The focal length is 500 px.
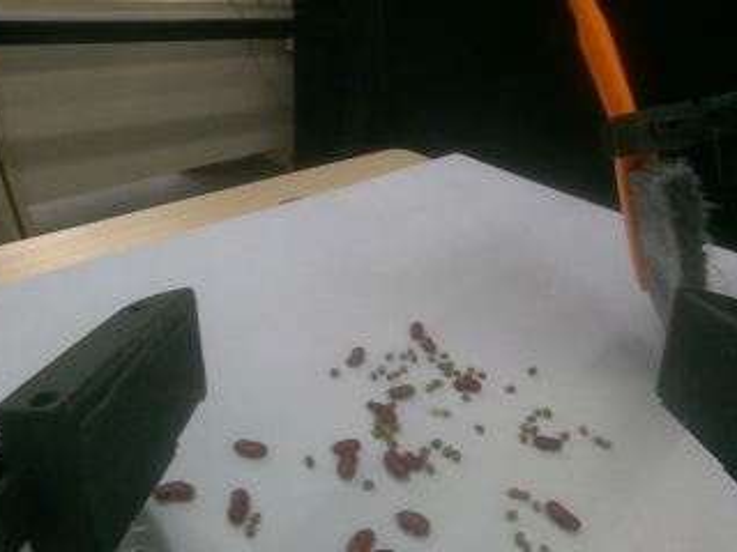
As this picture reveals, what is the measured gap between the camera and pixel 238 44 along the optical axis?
1530 mm

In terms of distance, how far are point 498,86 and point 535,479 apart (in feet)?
3.04

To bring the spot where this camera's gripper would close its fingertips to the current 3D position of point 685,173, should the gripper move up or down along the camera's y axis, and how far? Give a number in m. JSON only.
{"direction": "up", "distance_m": 0.055}

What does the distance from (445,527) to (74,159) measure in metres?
1.46

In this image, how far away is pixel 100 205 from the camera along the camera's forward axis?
164.1 centimetres

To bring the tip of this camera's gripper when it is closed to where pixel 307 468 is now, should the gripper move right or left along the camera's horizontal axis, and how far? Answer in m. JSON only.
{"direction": "left", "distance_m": 0.042}

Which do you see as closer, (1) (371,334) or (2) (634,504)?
(2) (634,504)

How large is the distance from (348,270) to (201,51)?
1.34m

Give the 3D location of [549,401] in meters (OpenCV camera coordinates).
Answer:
(0.108, 0.075, 0.295)

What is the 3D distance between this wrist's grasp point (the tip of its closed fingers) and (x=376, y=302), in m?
0.26

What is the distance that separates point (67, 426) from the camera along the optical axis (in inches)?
2.26

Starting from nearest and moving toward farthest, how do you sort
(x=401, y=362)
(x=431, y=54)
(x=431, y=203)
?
(x=401, y=362), (x=431, y=203), (x=431, y=54)

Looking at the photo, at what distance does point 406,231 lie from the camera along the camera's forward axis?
1.531 ft

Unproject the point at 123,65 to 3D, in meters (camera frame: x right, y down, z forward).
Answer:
(-0.656, -0.564, 1.345)

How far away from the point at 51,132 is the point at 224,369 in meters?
1.30

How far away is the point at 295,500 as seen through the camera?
23.0 centimetres

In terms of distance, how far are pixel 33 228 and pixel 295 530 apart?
1.45 m

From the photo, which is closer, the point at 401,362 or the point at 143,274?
the point at 401,362

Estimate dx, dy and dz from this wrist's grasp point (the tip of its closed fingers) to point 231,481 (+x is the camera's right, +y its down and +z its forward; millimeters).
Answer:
(-77, 89, 123)

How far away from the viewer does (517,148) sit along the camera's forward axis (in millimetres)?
1002

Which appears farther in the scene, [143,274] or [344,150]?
[344,150]

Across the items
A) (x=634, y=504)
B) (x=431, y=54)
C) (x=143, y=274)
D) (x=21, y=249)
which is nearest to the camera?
(x=634, y=504)

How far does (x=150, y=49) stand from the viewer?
137.2cm

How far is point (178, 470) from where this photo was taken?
23.9cm

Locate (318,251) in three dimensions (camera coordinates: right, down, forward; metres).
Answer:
(-0.042, -0.020, 0.423)

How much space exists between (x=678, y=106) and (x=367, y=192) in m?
0.33

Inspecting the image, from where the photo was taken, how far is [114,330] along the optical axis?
7.6cm
